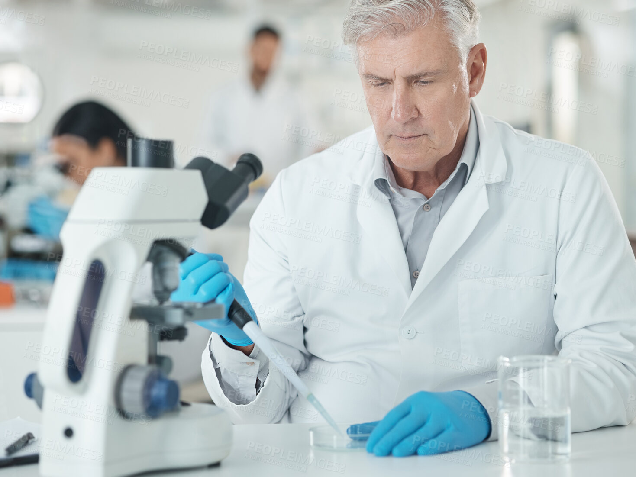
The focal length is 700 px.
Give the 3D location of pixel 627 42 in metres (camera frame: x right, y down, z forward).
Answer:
(2.20, -1.40, 5.03)

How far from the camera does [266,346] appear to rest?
975 millimetres

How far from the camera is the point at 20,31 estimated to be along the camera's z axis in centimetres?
660

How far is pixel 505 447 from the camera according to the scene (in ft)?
3.06

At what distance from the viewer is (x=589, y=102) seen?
551 cm

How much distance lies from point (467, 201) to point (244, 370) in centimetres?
55

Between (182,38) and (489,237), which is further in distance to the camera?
(182,38)

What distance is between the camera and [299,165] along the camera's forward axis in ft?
5.17

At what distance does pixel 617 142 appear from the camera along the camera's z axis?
17.3 ft

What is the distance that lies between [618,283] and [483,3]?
20.0 ft

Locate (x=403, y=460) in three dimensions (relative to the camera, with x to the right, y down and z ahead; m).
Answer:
(0.11, 0.29, 0.94)

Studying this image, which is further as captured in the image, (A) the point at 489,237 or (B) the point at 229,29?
(B) the point at 229,29

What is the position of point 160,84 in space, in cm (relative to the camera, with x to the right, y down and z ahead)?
(-155, -151, 691)

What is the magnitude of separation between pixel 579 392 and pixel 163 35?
6476mm

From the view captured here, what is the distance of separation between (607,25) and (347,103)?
2.72 metres

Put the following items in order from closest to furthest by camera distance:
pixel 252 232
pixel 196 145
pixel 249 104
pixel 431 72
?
pixel 431 72 → pixel 252 232 → pixel 249 104 → pixel 196 145

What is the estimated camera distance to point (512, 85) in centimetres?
669

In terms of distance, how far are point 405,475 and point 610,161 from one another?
16.2ft

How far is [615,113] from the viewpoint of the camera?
5.23m

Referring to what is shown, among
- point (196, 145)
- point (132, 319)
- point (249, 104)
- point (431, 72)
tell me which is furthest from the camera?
point (196, 145)

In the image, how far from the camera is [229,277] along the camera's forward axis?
3.53 ft

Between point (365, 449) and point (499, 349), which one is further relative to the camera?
point (499, 349)

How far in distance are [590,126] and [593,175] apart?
4.48m
